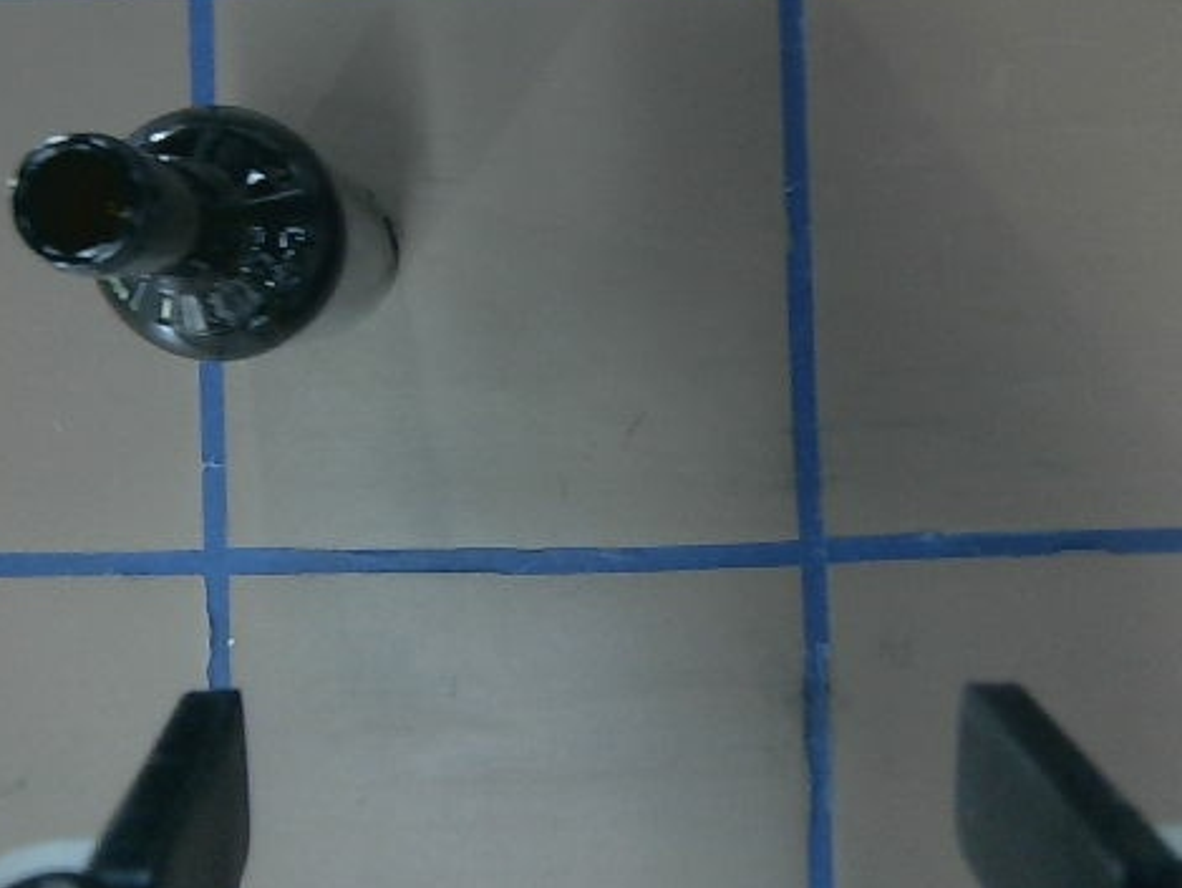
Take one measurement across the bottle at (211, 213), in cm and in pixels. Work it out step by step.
Actual size ~ 6.9 cm
Edge pixels: (127, 321), (281, 125)
Size in pixels = sqrt((281 - 127)**2 + (321 - 125)**2) = 249 px
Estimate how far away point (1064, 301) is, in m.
0.47
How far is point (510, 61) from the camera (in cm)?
47.6
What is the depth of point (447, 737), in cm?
47.5
